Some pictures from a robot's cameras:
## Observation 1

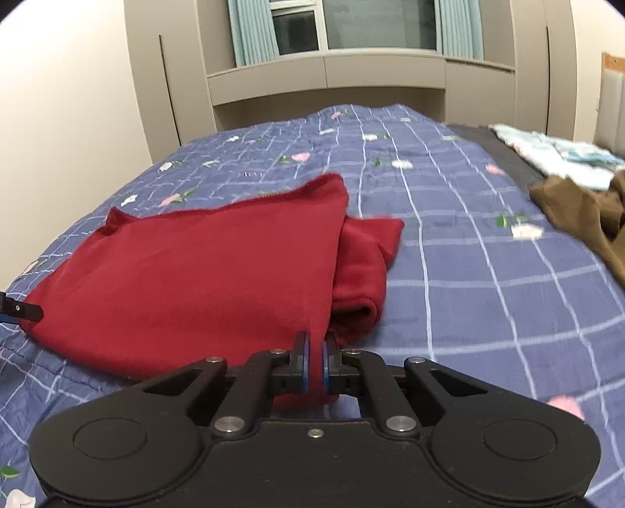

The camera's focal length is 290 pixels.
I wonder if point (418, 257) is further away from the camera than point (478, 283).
Yes
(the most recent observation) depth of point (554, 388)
Around 5.1 inches.
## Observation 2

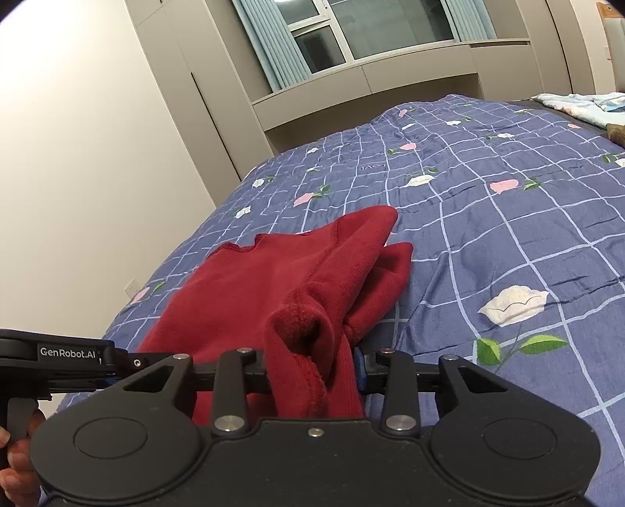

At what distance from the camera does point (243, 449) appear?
It's 1.9 inches away.
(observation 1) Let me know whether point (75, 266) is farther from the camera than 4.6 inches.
Yes
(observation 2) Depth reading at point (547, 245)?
Estimated at 7.4 inches.
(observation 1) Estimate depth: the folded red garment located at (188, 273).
It's 8.8 inches away.
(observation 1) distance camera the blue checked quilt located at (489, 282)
It's about 8.6 inches away.
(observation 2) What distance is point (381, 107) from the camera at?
60.3 inches or so.
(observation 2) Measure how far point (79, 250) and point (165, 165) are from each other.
It comes to 31.2 inches.
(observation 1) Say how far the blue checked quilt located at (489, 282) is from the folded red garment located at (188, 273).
Roughly 9.9 inches in a straight line.
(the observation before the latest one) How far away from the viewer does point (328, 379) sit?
I'd say 3.8 inches.
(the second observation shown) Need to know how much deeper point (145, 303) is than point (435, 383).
12.6 inches farther.
